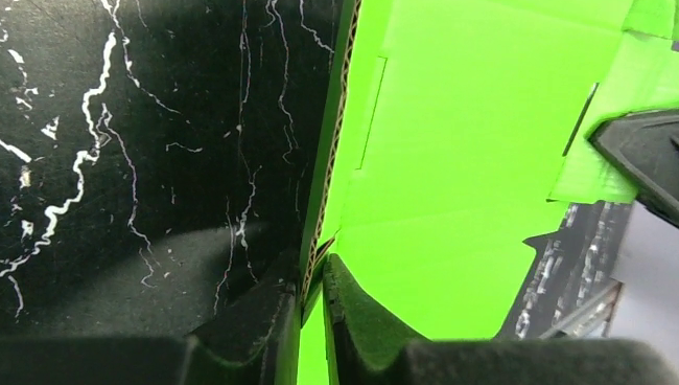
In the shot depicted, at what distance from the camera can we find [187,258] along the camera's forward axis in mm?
164

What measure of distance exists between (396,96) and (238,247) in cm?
8.5

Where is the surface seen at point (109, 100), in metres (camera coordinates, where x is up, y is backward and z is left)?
(0.027, -0.131, 0.068)

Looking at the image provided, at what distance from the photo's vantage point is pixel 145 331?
0.16m

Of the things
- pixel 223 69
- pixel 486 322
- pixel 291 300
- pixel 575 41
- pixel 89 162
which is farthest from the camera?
pixel 486 322

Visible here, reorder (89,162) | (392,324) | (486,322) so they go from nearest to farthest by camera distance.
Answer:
(392,324)
(89,162)
(486,322)

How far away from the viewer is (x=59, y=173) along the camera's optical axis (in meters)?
0.13

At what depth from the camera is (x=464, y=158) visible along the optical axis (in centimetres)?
17.0

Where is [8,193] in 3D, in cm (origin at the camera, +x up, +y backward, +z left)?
(0.0, -11.9, 9.1)

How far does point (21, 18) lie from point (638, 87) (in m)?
0.23

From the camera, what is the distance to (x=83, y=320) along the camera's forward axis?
14.3cm

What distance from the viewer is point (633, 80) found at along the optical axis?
8.02 inches

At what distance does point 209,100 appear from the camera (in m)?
0.15

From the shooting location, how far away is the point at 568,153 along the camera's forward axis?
0.21 metres

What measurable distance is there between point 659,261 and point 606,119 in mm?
534

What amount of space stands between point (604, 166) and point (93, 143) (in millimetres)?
220

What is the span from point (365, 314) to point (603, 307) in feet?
2.25

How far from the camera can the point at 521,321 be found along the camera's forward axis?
433 millimetres

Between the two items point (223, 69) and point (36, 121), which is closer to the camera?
point (36, 121)

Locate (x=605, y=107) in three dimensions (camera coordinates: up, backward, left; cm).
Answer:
(3.8, -20.7, -11.8)

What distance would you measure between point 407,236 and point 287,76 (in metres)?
0.08

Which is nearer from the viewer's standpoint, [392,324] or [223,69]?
[392,324]

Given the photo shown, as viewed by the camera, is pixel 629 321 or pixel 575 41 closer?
pixel 575 41
